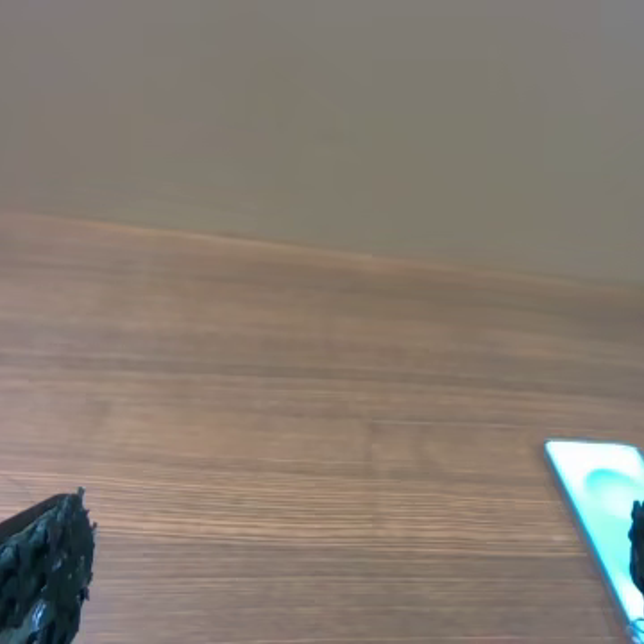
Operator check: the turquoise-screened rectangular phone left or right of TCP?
right
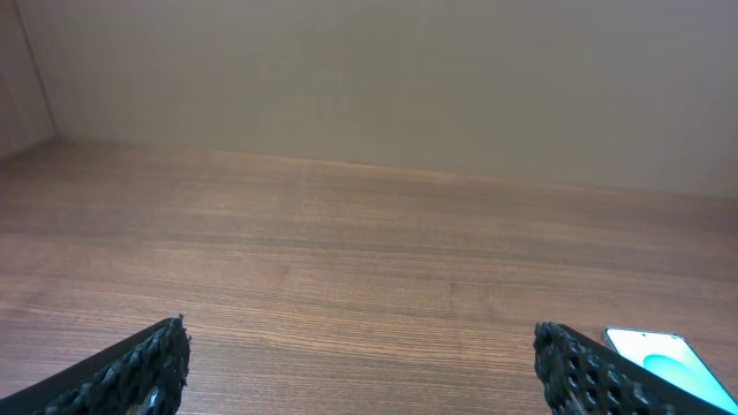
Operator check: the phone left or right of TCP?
right
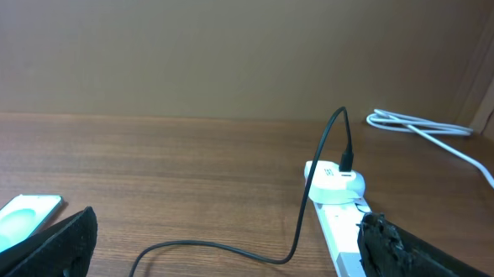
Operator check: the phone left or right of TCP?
left
